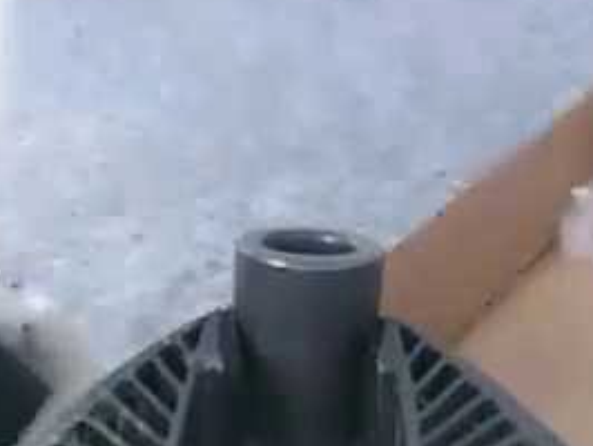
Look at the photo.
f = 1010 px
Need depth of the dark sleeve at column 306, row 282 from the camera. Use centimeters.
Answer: 11.6 centimeters
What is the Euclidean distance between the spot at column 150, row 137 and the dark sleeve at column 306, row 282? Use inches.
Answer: 10.3 inches
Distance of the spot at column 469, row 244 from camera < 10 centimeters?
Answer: No
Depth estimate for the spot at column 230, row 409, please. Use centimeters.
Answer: 12.2 centimeters
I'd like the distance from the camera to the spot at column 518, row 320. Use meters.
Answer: 0.271 meters
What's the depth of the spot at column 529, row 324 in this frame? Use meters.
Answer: 0.269 meters
